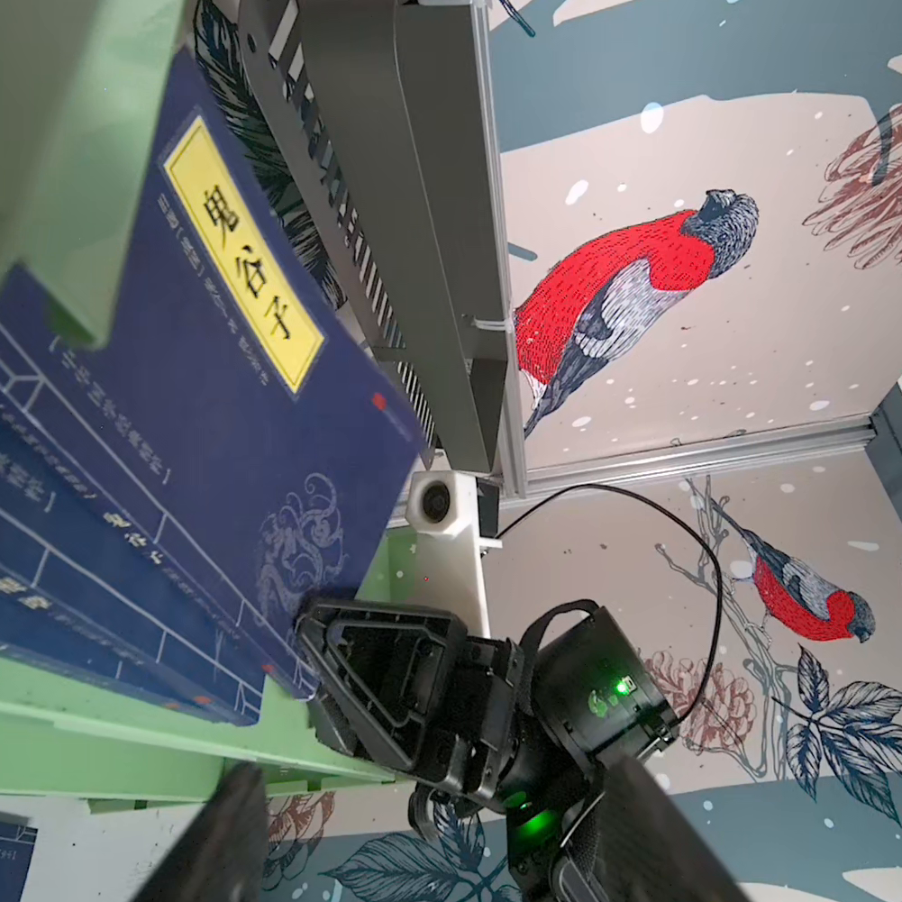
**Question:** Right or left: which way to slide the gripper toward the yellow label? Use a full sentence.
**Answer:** To grasp the yellow label, the jaws have to slide left.

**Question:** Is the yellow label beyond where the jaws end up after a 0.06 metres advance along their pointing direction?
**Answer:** yes

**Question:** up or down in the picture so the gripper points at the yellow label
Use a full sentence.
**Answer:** In the wrist camera image, pointing straight at the yellow label requires the gripper to move up.

